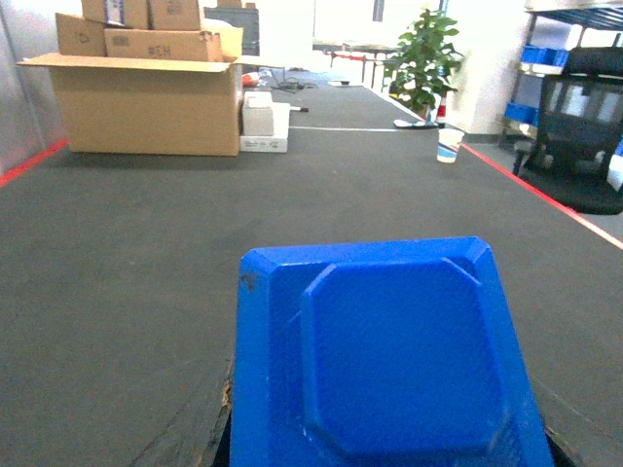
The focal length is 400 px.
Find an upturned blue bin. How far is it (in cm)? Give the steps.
Location: (385, 355)
Endpoints: (236, 351), (521, 351)
Size in pixels = 521 - 236 = 285 px
True size ≈ 4.8 cm
Distance from the camera = focal length × true size / size in pixels = 400 × 4.8 / 285 = 6.7 cm
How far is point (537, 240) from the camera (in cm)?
78.4
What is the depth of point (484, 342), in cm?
6.6
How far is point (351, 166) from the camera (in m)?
1.106
